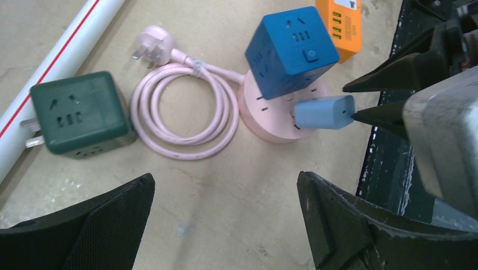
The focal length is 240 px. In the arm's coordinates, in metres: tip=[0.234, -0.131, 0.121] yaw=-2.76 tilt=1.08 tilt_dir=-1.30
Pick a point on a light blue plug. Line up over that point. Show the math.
Light blue plug: pixel (324, 112)
Where the gripper would land: (211, 183)
Gap right in the image ≈ 0.091 m
Gap up in the image ≈ 0.060 m
Image right, in the arm's axes = (cos(yaw), sin(yaw)) = (cos(-2.76), sin(-2.76)) = (-0.928, -0.372)
Image up, in the arm's axes = (-sin(yaw), cos(yaw)) = (0.372, -0.928)
Move = gap right × image right + gap up × image up = 0.091 × (-0.928, -0.372) + 0.060 × (0.372, -0.928) = (-0.062, -0.090) m
Goal = tip + move = (0.234, -0.131) + (-0.062, -0.090) = (0.172, -0.221) m
Distance to move = √((-0.062)² + (-0.090)²) = 0.109 m
Lined up before moving (within 0.02 m)? 0.109 ≥ 0.02, so no
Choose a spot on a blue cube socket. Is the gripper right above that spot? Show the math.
Blue cube socket: pixel (291, 52)
Where the gripper would land: (211, 183)
Gap right in the image ≈ 0.056 m
Gap up in the image ≈ 0.107 m
Image right, in the arm's axes = (cos(yaw), sin(yaw)) = (cos(-2.76), sin(-2.76)) = (-0.928, -0.372)
Image up, in the arm's axes = (-sin(yaw), cos(yaw)) = (0.372, -0.928)
Move = gap right × image right + gap up × image up = 0.056 × (-0.928, -0.372) + 0.107 × (0.372, -0.928) = (-0.012, -0.120) m
Goal = tip + move = (0.234, -0.131) + (-0.012, -0.120) = (0.222, -0.251) m
Distance to move = √((-0.012)² + (-0.120)²) = 0.121 m
Lined up (within 0.02 m)? 0.121 ≥ 0.02, so no
